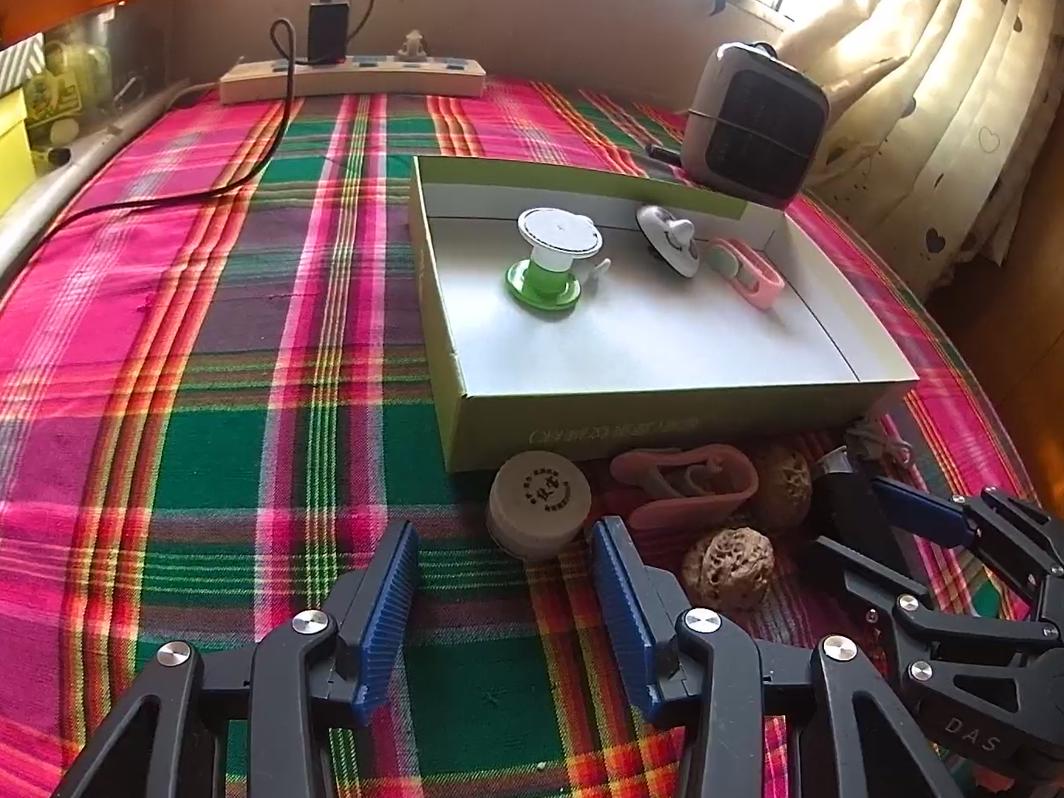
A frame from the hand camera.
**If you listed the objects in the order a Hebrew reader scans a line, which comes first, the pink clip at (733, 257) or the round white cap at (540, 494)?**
the pink clip

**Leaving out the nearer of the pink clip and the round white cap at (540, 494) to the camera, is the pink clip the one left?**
yes

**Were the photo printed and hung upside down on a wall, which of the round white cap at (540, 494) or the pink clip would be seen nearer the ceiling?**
the round white cap

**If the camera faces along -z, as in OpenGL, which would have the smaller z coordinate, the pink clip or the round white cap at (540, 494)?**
the pink clip

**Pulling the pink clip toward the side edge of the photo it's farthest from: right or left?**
left

